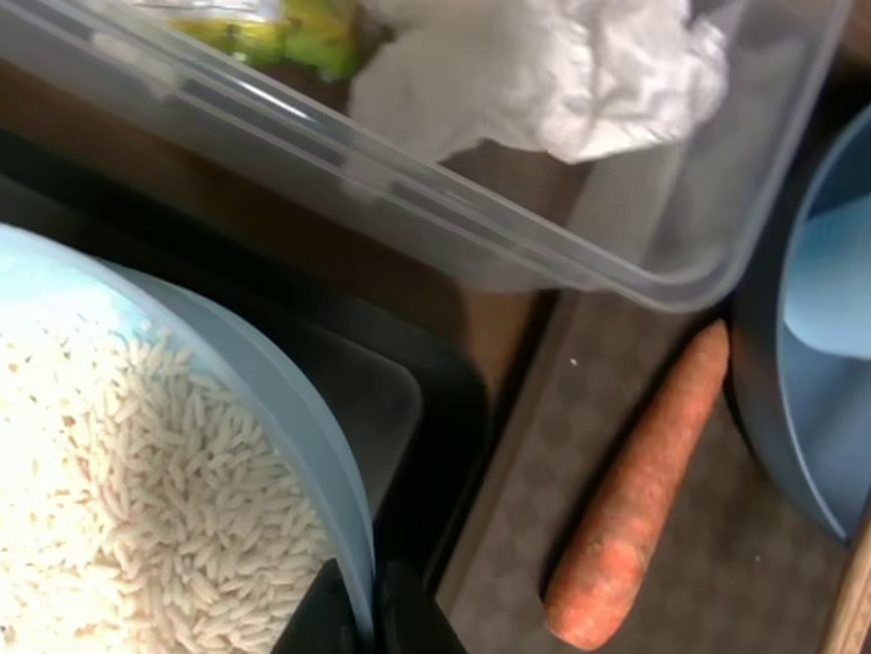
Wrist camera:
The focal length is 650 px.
[request] If the rice and the orange carrot were lined up directly in front of the lens without changing how far each is from it, which would stay fully visible, the rice or the orange carrot?
[reply] the rice
[request] Horizontally speaking, is the rice between the orange carrot and the left edge of the image?
[reply] yes
[request] Should I tell a person facing the camera to turn to their right from the orange carrot to find the rice?
[reply] yes
